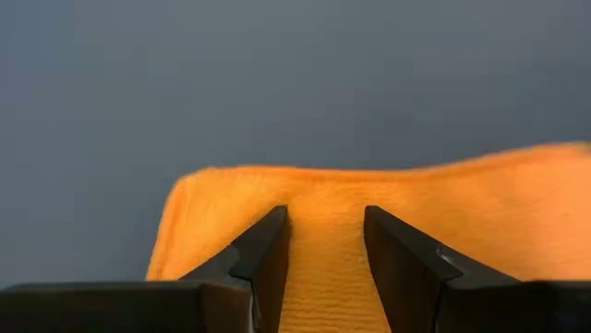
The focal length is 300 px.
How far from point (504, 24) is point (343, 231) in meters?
0.146

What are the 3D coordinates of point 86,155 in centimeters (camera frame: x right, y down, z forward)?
(-9.4, -0.6, 13.1)

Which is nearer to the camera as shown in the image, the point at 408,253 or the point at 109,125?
the point at 408,253

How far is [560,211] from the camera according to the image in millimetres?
111

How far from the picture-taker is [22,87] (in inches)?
5.74

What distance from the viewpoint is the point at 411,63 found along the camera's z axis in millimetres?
150

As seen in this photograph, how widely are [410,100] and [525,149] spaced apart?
0.053 meters

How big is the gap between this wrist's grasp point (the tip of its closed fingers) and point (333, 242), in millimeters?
8

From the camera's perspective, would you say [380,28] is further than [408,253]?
Yes

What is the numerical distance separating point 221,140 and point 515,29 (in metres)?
0.164

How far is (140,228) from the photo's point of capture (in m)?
0.118

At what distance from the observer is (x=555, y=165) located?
0.381 feet

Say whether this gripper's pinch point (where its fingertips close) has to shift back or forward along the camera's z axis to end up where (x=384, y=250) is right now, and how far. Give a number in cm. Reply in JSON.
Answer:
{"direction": "back", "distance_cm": 2.4}

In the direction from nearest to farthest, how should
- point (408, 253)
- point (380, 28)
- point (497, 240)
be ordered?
1. point (408, 253)
2. point (497, 240)
3. point (380, 28)

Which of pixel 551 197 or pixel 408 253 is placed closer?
pixel 408 253

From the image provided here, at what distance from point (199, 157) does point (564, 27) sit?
7.75 inches

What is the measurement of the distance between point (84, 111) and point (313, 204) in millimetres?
117

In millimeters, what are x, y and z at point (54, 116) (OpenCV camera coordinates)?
(-115, -25, 139)

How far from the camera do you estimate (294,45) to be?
0.507 feet

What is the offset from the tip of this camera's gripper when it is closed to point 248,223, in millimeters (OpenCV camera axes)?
(-29, 1, 3)

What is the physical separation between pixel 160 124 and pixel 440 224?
0.126 metres

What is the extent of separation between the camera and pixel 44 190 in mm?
125

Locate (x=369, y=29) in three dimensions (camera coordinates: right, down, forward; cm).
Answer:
(3.8, -7.5, 15.9)

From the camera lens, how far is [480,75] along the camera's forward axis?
0.479 feet

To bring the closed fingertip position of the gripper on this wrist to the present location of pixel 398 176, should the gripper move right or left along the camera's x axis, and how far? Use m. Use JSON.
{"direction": "right", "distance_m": 0.030}

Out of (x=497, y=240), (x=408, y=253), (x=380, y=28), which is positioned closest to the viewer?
(x=408, y=253)

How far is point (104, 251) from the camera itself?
114 mm
